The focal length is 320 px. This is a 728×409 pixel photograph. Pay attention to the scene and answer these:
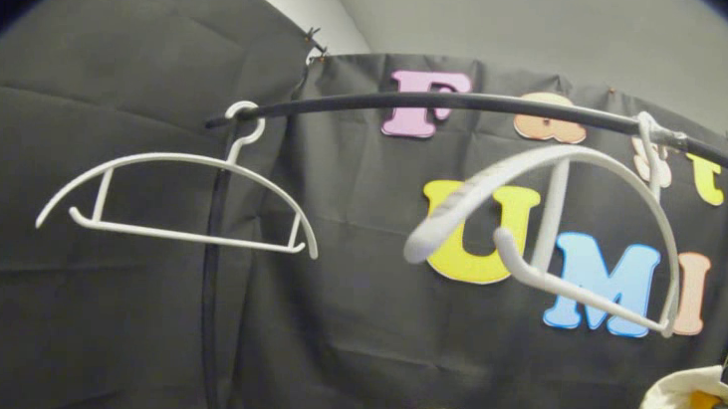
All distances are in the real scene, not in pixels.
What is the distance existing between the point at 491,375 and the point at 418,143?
0.907m

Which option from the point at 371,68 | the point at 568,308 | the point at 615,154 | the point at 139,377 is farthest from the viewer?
the point at 371,68

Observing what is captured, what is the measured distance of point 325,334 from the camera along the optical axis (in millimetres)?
884

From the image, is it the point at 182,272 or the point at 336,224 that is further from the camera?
the point at 336,224

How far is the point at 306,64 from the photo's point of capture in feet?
4.803

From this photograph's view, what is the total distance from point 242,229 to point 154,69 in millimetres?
711

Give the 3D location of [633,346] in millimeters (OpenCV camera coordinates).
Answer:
(877, 449, 641)

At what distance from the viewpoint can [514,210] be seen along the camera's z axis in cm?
90.9

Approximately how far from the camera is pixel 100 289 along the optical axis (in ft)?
1.836

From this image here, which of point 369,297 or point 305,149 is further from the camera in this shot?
point 305,149

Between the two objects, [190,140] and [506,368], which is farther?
[190,140]

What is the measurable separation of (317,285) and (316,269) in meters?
0.059

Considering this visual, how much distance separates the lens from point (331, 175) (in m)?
1.151

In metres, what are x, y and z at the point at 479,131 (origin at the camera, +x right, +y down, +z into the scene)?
(0.418, -0.322, 1.103)

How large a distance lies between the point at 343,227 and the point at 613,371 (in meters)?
1.058

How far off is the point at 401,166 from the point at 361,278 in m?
0.460

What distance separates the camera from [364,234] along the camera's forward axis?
39.46 inches

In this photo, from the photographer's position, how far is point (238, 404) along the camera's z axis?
0.822 metres

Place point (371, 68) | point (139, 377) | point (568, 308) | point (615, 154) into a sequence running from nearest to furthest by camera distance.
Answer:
point (139, 377), point (568, 308), point (615, 154), point (371, 68)

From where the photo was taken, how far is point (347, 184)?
1117 millimetres

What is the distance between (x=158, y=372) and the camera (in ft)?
2.087

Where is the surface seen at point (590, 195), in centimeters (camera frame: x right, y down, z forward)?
(75.0, -7.9, 87.8)

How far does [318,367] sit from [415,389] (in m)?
0.312
